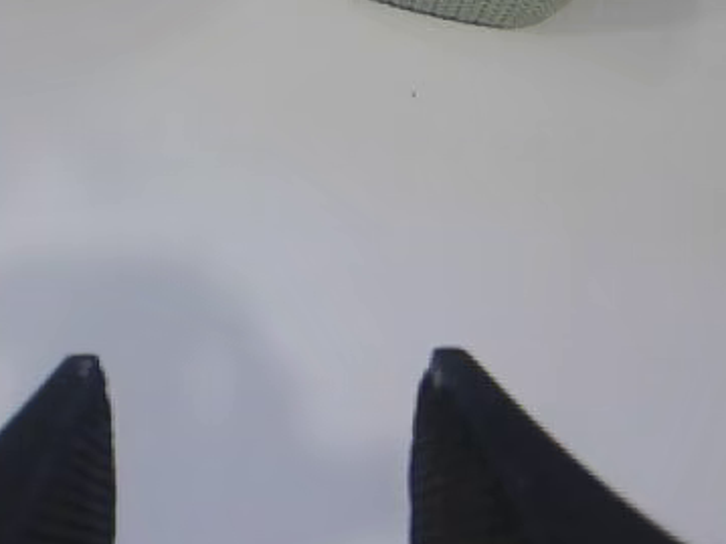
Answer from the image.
Q: Between the spot at pixel (508, 288) and the spot at pixel (217, 322), how far is it? Use meters. Tell me briefly.
A: Somewhere around 0.111m.
Q: Quick one: the spot at pixel (148, 472) or the spot at pixel (577, 282), which is farther out from the camera? Tell me briefly.
A: The spot at pixel (577, 282) is further.
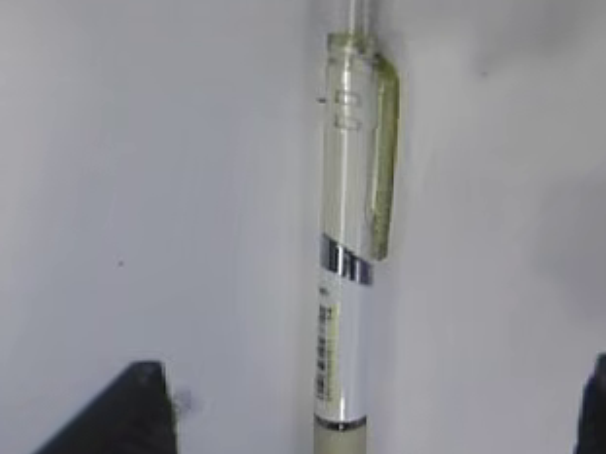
Q: Between the spot at pixel (174, 174) and the cream pen seen at (349, 340), how far is it? Use meters. Tell me briefly.
A: Somewhere around 0.052m.
